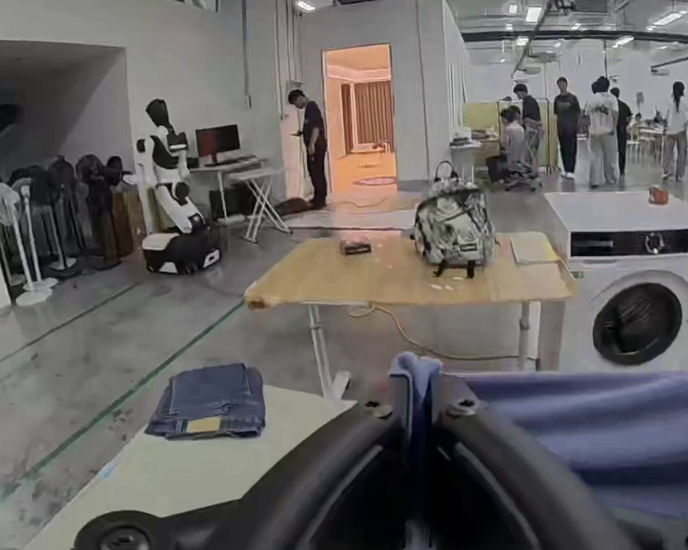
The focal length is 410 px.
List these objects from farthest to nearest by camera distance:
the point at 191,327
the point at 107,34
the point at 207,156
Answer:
the point at 207,156 → the point at 107,34 → the point at 191,327

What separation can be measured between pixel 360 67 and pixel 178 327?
17.086 ft

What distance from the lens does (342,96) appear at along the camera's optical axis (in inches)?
248.92

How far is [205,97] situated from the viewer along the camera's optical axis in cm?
516.9

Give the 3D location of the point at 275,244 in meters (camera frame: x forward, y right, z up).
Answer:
(4.360, -0.740, 0.316)

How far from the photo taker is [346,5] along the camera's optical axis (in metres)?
5.404

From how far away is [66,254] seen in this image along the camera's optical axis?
13.603 feet

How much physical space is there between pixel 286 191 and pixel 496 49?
457.1 centimetres

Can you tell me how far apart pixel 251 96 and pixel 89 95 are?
238.2 cm

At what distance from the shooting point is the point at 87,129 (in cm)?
438.3

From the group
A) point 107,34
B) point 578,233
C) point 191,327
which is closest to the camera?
point 578,233

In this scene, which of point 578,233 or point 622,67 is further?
point 622,67

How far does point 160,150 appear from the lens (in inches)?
126.79

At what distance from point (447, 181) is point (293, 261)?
0.618 metres

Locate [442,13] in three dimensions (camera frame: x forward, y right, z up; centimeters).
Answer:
(508.6, 139.4, 389.9)

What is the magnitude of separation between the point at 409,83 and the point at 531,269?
5258 millimetres

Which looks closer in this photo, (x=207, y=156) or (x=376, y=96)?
(x=207, y=156)

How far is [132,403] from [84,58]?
4.213 m

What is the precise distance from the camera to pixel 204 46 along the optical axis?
16.454ft

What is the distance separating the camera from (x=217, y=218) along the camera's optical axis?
5336 mm

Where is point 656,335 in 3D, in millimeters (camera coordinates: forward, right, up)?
(1175, 1101, -270)

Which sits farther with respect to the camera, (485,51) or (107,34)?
(485,51)

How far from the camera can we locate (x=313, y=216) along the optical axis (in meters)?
5.108
